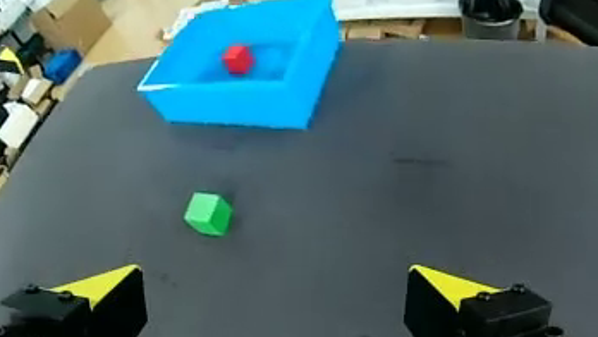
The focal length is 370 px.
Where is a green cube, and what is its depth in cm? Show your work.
Location: (210, 212)
Edge pixels: (187, 207), (230, 221)
Span in pixels = √((230 − 187)² + (221 − 207)²) = 45 px
Actual span ≈ 4.3 cm
Distance from the camera = focal length × actual span / span in pixels = 370 × 4.3 / 45 = 35.4 cm
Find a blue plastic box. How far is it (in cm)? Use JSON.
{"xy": [289, 35], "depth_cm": 48.7}
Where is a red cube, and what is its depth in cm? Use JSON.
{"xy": [236, 57], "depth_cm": 46.7}
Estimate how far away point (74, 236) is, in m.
0.412
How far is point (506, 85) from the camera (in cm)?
32.8
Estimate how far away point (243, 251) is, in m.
0.321
